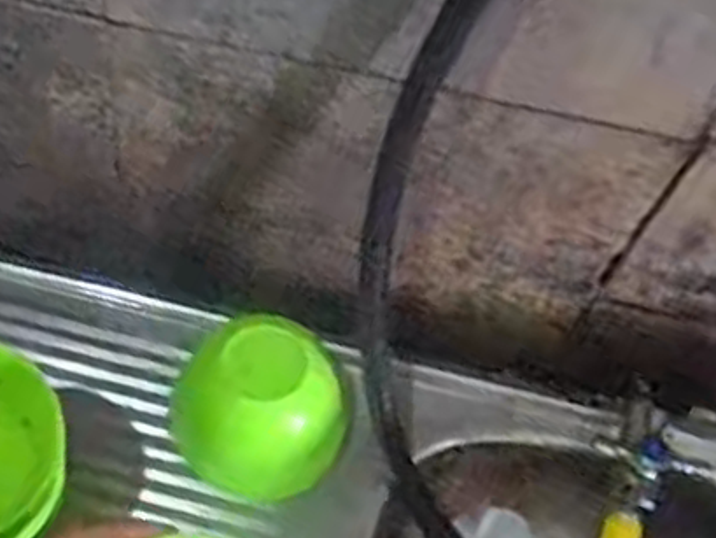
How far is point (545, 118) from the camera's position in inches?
21.48

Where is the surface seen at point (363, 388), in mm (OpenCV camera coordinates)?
(3, 76, 676)

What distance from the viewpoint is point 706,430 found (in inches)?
29.39

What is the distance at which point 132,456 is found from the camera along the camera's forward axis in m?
0.667

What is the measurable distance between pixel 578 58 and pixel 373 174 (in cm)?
12.4

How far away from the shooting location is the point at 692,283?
62.9cm

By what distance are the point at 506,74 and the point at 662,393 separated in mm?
303

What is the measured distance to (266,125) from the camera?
583 mm

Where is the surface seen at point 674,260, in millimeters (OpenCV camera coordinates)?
(172, -4, 615)

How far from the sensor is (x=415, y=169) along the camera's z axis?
57.1 cm

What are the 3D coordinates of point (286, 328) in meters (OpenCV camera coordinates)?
(-0.044, 0.036, 0.638)

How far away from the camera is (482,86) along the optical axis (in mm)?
528

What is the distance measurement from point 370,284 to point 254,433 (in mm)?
115

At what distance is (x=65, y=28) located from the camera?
0.538 metres

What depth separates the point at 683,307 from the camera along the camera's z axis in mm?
657

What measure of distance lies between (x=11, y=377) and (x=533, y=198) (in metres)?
0.306

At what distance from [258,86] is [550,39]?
15.1cm

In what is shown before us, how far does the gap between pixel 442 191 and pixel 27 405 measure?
0.861 ft
